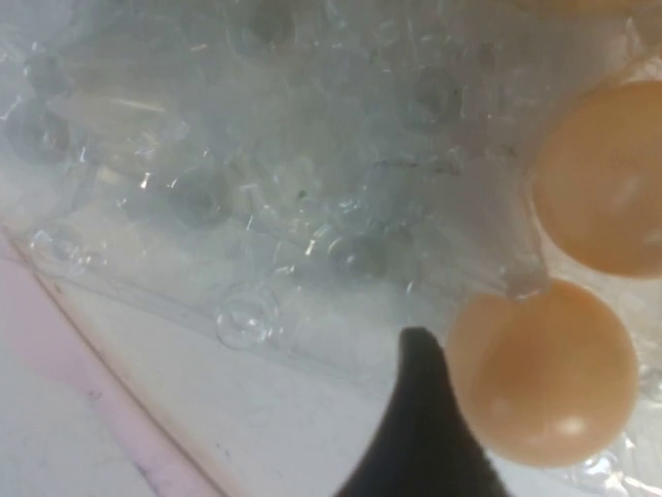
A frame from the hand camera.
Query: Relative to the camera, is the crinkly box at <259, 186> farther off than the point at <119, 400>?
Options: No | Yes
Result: No
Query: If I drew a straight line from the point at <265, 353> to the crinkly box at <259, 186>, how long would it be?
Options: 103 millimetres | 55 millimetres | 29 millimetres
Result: 55 millimetres
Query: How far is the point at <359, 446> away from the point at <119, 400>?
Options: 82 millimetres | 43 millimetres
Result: 82 millimetres
